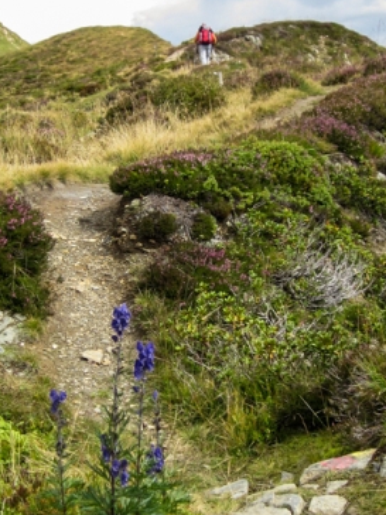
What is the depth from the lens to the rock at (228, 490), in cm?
421.1
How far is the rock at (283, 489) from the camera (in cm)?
398.4
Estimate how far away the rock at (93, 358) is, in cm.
635.2
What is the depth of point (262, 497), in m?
3.93
